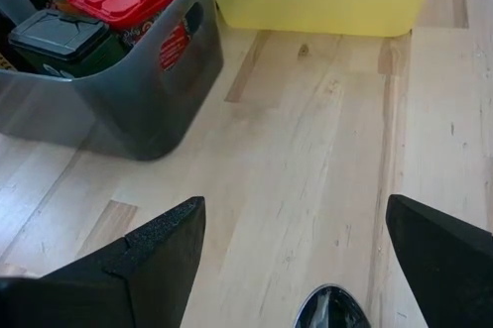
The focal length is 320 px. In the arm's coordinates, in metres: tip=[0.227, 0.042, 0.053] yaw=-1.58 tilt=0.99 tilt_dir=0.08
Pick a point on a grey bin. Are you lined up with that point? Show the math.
Grey bin: at (120, 111)
Where the gripper would land if lowered vertically: (306, 269)
Gap right in the picture ≈ -0.097 m
Gap up in the picture ≈ 0.076 m
Picture right, in the arm's axes = (cos(yaw), sin(yaw)) = (cos(-1.58), sin(-1.58)) = (-0.009, -1.000)
Picture up, in the arm's axes = (-sin(yaw), cos(yaw)) = (1.000, -0.009)
Move = gap right * picture right + gap up * picture up = -0.097 * (-0.009, -1.000) + 0.076 * (1.000, -0.009) = (0.077, 0.096) m
Target = tip + move = (0.227, 0.042) + (0.077, 0.096) = (0.304, 0.138) m
Distance to move = sqrt(0.077^2 + 0.096^2) = 0.123 m
Lined up (within 0.02 m)? 0.123 >= 0.02, so no
